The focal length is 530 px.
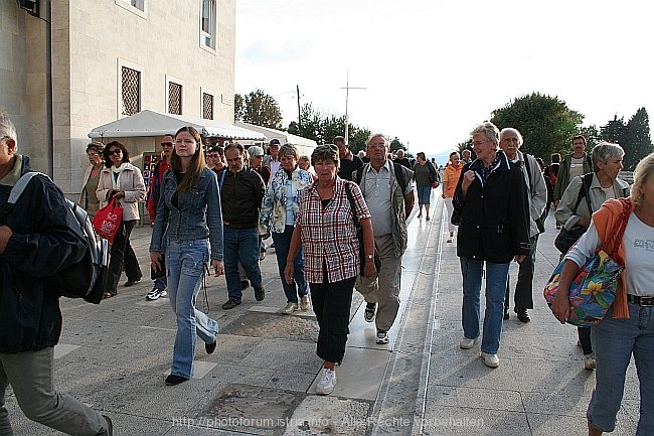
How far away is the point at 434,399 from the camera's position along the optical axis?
3889mm

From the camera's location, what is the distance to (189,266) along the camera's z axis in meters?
4.12

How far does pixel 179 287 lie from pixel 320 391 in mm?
1344

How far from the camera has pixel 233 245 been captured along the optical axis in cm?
654

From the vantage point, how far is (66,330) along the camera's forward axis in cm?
535

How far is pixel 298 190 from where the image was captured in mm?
6281

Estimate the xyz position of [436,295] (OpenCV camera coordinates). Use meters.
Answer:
(1.45, 1.03, 7.02)

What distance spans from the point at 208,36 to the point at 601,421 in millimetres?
20832

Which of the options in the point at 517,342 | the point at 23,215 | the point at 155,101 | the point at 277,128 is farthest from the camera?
the point at 277,128

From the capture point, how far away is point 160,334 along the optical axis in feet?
17.5

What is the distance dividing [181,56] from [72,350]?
1553 cm

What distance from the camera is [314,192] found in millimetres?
4348

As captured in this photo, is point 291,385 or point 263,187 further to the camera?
point 263,187

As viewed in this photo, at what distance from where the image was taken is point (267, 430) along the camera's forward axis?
3453mm

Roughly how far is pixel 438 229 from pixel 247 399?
438 inches

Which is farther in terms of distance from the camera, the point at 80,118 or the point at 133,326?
the point at 80,118

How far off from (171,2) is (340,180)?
15691mm

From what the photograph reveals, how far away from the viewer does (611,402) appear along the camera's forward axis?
2.88 meters

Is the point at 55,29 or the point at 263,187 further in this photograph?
the point at 55,29

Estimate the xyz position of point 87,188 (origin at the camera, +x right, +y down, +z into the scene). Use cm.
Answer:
(-322, -39, 711)

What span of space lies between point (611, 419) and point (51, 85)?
13.6 metres

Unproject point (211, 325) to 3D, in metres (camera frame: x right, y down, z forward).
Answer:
(-1.01, 0.94, 4.65)

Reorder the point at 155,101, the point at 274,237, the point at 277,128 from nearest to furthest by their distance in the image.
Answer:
the point at 274,237 → the point at 155,101 → the point at 277,128
